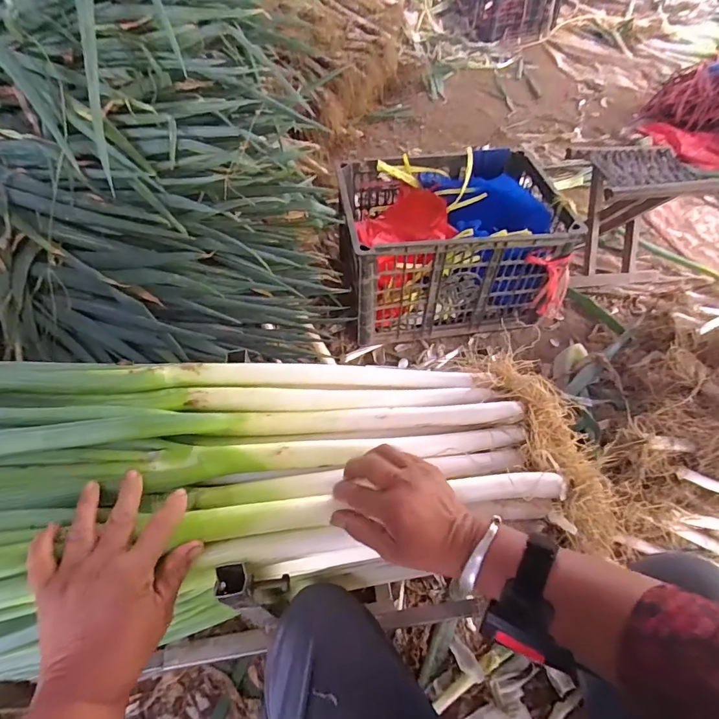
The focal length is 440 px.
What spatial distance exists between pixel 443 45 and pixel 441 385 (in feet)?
7.956

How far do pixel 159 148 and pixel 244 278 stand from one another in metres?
0.235

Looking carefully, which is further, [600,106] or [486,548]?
[600,106]

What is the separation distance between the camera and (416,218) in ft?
3.511

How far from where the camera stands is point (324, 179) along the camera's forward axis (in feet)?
4.513

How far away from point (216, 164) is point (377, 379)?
1.393 ft

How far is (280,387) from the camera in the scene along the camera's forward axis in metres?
0.476

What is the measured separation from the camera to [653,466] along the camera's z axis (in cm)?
70.8

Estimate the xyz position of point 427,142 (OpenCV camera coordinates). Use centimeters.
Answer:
(26.5, -84.7, 170.7)

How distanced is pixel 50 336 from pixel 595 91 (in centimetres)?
231.7

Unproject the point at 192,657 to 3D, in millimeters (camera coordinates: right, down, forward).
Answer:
(-203, 360, 529)

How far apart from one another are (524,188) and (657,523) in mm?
768

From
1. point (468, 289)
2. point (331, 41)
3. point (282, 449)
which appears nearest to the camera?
point (282, 449)

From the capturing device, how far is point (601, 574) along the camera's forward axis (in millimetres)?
323

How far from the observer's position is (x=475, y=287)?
1.001 meters

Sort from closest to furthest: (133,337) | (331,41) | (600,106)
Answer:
1. (133,337)
2. (331,41)
3. (600,106)

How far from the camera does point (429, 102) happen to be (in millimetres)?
1910

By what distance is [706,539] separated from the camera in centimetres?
70.9

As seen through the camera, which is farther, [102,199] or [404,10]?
[404,10]

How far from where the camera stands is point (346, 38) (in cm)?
164.3

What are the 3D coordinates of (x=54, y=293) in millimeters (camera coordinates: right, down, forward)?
(-485, -105, 695)

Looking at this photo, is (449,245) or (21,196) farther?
(449,245)

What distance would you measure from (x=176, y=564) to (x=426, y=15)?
285.7 cm
